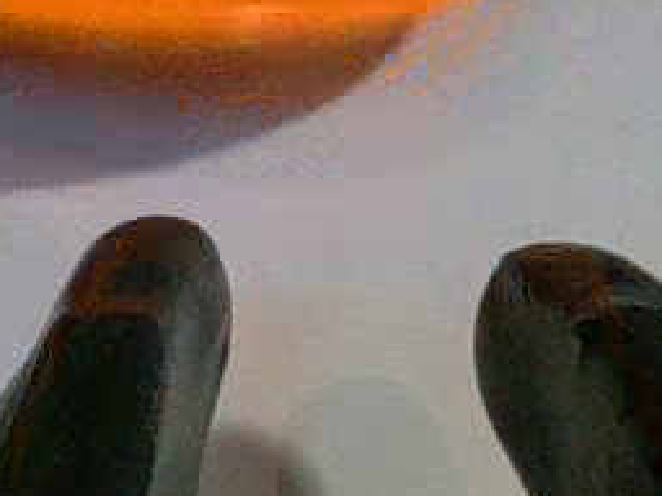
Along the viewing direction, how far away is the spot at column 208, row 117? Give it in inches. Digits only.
6.8
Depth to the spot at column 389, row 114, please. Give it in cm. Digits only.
18.3
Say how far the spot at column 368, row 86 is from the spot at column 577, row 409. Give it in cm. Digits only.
11.4
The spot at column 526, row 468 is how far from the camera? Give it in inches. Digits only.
3.8
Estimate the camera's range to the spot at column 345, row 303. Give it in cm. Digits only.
15.3
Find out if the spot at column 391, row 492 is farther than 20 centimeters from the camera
No
